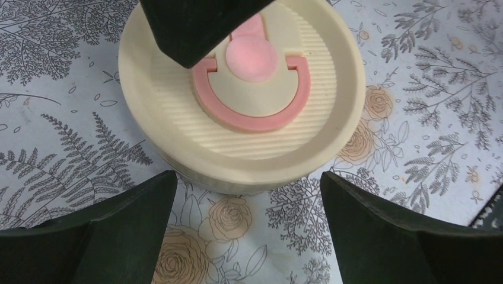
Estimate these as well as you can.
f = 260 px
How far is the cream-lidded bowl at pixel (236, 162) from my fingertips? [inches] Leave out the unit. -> 2.0
